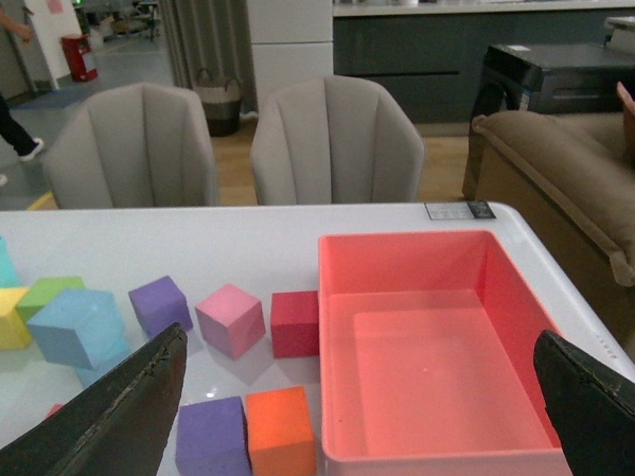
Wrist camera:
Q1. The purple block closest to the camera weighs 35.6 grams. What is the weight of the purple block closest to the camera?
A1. It weighs 35.6 grams.

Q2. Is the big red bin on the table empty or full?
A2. The red bin is empty.

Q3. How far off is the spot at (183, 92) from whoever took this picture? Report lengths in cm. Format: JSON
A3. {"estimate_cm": 110.9}

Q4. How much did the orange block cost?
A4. Can't tell from the photo.

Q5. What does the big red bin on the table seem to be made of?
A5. It seems to be made of plastic.

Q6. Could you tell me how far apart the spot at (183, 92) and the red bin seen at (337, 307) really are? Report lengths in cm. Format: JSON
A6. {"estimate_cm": 78.3}

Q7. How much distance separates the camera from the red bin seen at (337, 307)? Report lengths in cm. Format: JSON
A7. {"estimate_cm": 61.9}

